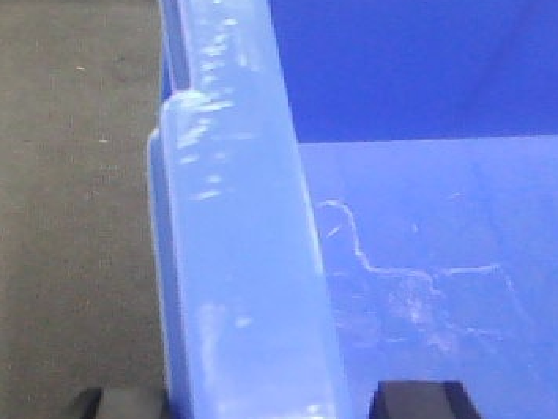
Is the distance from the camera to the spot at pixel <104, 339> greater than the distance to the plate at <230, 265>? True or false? not in this picture
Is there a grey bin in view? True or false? false
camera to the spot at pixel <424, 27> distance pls 28.9cm
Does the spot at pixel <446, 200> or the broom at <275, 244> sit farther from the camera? no broom visible
